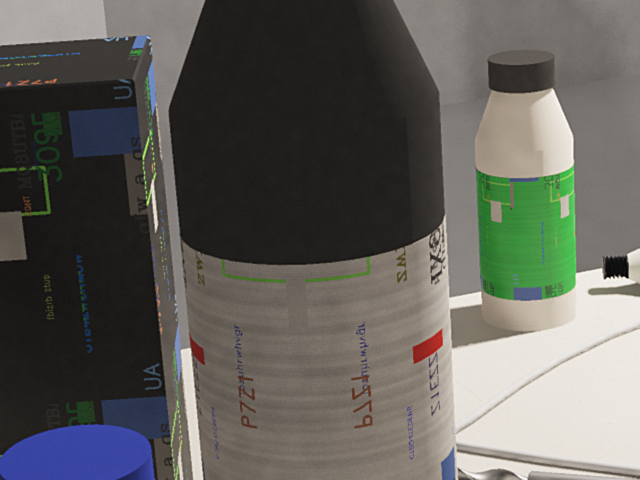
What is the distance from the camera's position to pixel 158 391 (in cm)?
60.8

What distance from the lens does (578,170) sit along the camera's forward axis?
11.469 ft

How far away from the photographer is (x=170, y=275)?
65.5 centimetres

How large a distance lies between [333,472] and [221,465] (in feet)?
0.117

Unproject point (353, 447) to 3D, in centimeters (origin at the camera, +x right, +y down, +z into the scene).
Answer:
(0.9, 5.7, 50.1)

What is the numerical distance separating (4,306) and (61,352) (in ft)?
0.080

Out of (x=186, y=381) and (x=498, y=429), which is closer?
(x=498, y=429)

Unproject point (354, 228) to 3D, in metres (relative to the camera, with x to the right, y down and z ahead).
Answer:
(0.009, -0.003, 0.482)

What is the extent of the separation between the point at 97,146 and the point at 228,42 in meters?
0.113

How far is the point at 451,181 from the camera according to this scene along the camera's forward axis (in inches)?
137.10

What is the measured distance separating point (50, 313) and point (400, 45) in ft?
0.571

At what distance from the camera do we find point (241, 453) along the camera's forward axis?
510mm

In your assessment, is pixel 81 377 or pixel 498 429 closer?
pixel 81 377

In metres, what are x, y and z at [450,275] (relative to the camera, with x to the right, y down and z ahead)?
(0.214, 0.058, 2.975)

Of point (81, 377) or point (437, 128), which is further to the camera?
point (81, 377)

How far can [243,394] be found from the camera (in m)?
0.502

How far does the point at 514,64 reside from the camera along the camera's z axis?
80.2 centimetres

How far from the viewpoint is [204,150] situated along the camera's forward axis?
1.590 ft

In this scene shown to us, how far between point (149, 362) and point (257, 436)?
4.30 inches

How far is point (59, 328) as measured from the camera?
0.601 m

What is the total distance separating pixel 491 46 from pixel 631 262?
10.574 feet

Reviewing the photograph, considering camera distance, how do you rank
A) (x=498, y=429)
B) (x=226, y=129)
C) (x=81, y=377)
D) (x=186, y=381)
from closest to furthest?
1. (x=226, y=129)
2. (x=81, y=377)
3. (x=498, y=429)
4. (x=186, y=381)

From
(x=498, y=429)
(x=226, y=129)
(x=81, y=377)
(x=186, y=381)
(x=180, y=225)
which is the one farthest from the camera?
(x=186, y=381)
